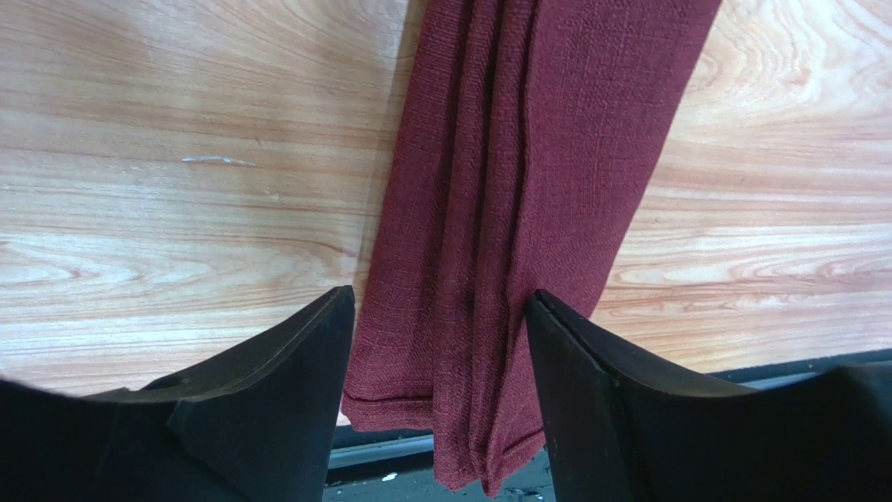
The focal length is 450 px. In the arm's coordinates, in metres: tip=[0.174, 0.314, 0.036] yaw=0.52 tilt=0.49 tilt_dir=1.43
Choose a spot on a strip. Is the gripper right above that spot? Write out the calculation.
Strip: at (523, 157)
Where the gripper would land: (430, 287)
Error right in the picture: about 0.029 m
Error up in the picture: about 0.045 m
Picture right, in the arm's axes = (cos(yaw), sin(yaw)) = (cos(0.52), sin(0.52)) = (0.868, 0.497)
Picture up, in the arm's axes = (-sin(yaw), cos(yaw)) = (-0.497, 0.868)
Move = error right * picture right + error up * picture up = 0.029 * (0.868, 0.497) + 0.045 * (-0.497, 0.868) = (0.003, 0.053) m
Goal = tip + move = (0.174, 0.314) + (0.003, 0.053) = (0.177, 0.367) m
Length of the move = sqrt(0.003^2 + 0.053^2) = 0.053 m
Lined up (within 0.02 m)? 0.053 >= 0.02, so no
